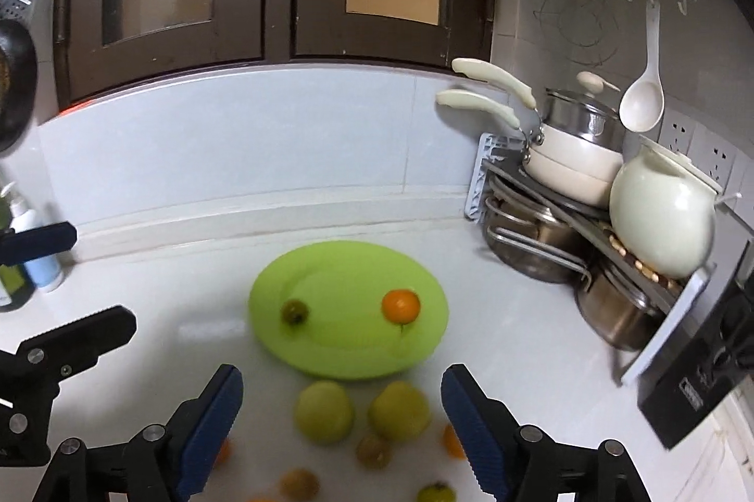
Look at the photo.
1. If both were moved onto an empty tray, which would take up more of its surface, the smooth orange at (399, 305) or the green plate at (344, 340)?
The green plate.
2. Does the smooth orange at (399, 305) miss out on being the more distant of it and the green tomato at (324, 413) from the lens?
No.
3. If they were matching objects, which would take up more pixels in this wrist-camera shot, the green tomato at (324, 413) or the smooth orange at (399, 305)?
The green tomato.
4. To fill a windowsill from end to end, which would you need a smaller number of, the green plate at (344, 340) or the green tomato at (324, 413)?
The green plate.
